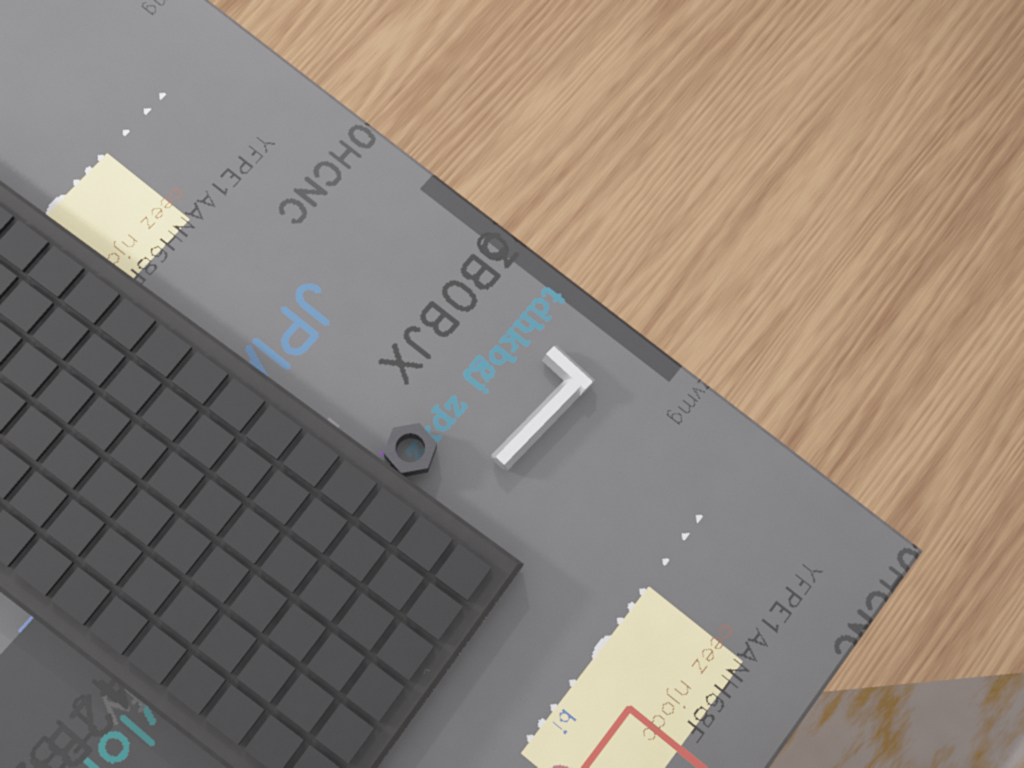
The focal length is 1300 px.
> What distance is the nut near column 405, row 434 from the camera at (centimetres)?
53.4 centimeters.
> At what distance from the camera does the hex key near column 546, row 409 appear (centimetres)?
54.1 centimeters.
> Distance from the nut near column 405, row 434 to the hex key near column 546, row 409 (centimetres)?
5.9 centimeters.
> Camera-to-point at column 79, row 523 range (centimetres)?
51.0 centimeters.
